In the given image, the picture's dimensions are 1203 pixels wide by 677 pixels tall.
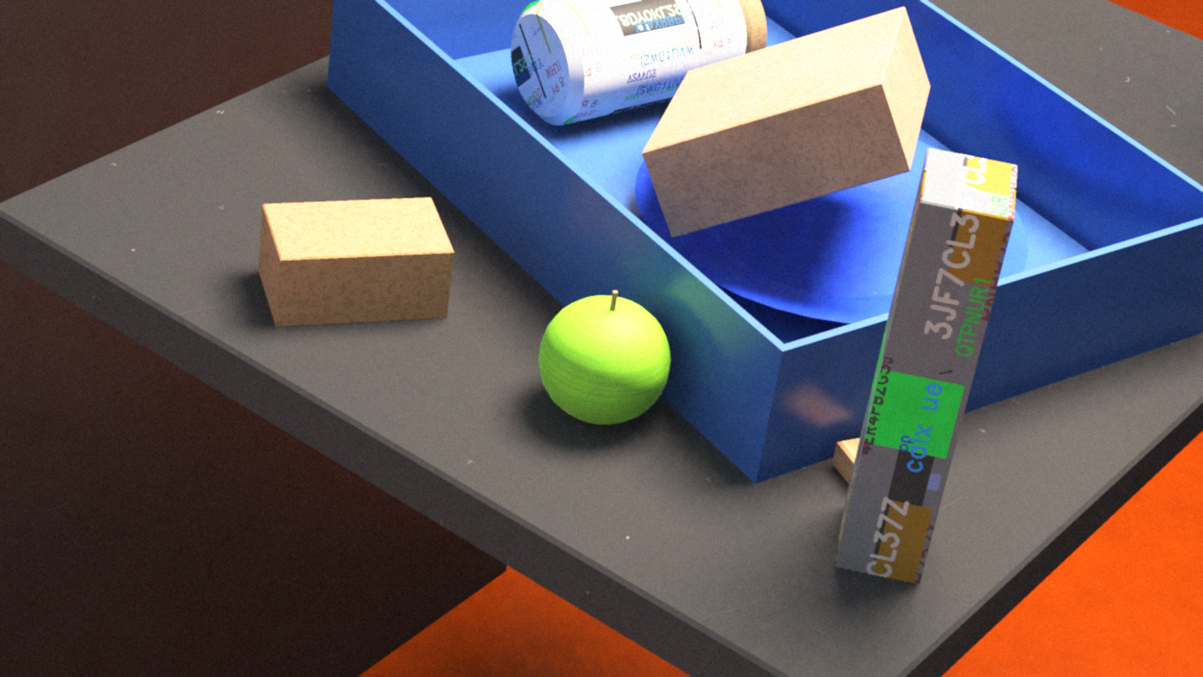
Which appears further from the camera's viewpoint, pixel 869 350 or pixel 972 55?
pixel 972 55

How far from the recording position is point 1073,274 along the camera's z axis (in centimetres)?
122.6

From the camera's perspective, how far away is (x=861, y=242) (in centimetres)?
134.2

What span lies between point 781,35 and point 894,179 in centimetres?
18.3

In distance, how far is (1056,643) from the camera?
2.274m

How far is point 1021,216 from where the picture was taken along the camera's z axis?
4.577 feet

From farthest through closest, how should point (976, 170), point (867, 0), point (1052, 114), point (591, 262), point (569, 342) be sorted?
point (867, 0), point (1052, 114), point (591, 262), point (569, 342), point (976, 170)

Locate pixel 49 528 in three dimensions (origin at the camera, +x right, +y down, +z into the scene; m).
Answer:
(-0.368, 0.127, 1.679)

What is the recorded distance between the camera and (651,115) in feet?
4.711

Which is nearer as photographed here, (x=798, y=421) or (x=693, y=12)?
(x=798, y=421)

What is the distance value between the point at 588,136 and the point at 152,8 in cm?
30.7

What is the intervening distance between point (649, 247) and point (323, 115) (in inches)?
11.01

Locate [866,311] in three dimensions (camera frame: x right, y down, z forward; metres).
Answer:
(0.134, -0.014, 1.270)

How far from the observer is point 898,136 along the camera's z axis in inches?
47.73

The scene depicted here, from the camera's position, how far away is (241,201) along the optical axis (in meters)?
1.310

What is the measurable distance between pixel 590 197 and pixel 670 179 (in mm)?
44

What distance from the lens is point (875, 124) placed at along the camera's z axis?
1212mm
